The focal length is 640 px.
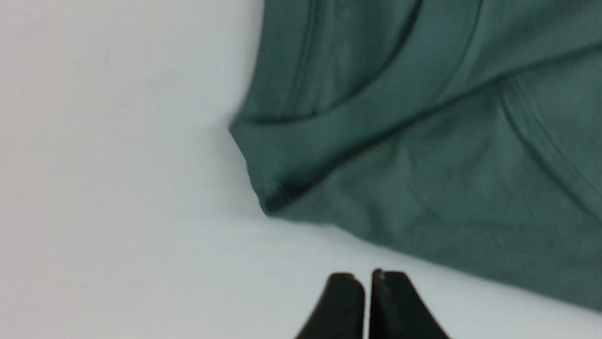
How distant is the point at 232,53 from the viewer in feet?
0.910

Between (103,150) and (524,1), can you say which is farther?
(103,150)

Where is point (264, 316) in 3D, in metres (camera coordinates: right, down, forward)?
(-0.016, 0.067, 0.296)

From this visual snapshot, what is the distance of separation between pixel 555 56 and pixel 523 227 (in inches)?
2.81

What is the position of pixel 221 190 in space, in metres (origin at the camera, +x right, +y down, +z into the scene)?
(-0.035, 0.009, 0.289)

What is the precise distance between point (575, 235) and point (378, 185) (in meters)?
0.085

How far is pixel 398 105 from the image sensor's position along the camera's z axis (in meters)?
0.265

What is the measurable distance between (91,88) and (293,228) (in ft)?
0.356

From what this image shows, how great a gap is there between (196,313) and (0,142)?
0.390ft

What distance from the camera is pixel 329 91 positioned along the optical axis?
270 millimetres

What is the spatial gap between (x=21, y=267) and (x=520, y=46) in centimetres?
24.6

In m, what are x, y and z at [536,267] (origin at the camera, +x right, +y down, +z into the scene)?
(0.099, 0.042, 0.266)

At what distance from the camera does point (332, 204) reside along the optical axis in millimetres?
270

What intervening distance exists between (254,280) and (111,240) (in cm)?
6.9

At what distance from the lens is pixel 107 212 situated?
0.302m

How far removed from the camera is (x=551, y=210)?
261mm

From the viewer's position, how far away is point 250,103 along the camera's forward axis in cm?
27.6

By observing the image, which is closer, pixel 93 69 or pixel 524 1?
pixel 524 1

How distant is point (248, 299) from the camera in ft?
0.971

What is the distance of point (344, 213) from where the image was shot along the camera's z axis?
0.272 metres
